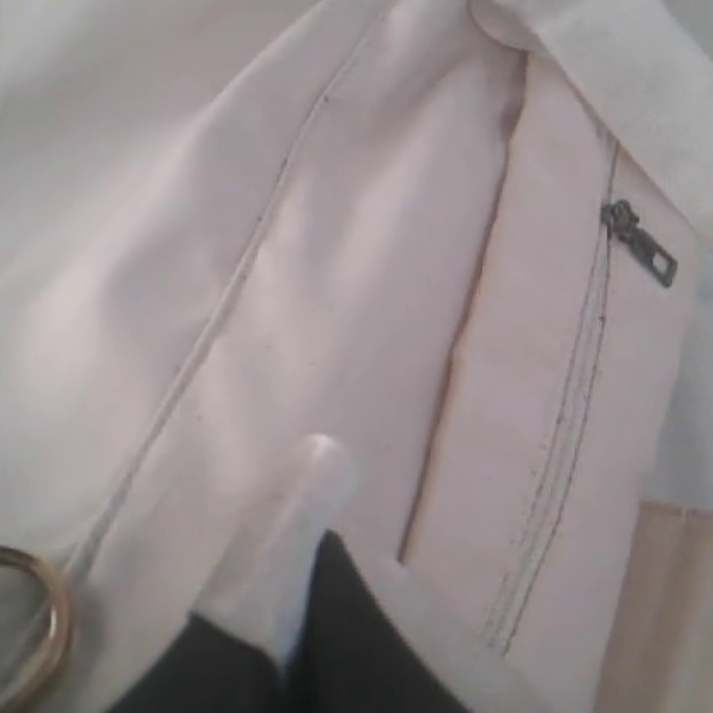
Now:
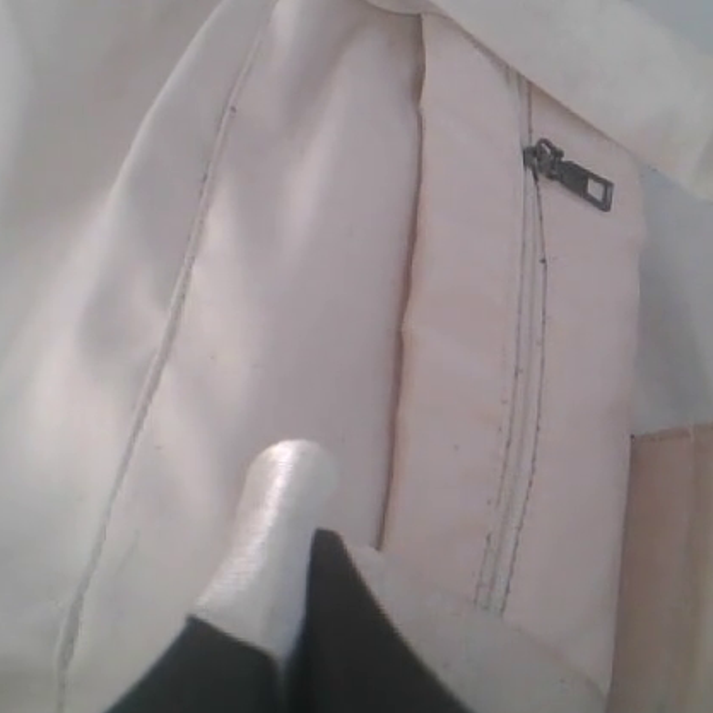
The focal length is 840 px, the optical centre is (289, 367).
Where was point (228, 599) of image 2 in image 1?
moved
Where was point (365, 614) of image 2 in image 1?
on the gripper
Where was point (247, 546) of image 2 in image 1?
moved
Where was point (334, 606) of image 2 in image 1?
on the gripper
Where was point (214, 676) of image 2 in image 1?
on the gripper
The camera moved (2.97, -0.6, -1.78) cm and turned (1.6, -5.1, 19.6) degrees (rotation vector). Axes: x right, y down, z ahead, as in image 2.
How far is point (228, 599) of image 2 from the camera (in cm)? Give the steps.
Same point in image 1: it moved, so can't triangulate
Depth by eye ~ 9.3 cm
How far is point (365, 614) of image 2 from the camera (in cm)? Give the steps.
Same point in image 1: it moves with the camera, so can't triangulate
Depth by eye ~ 9.1 cm
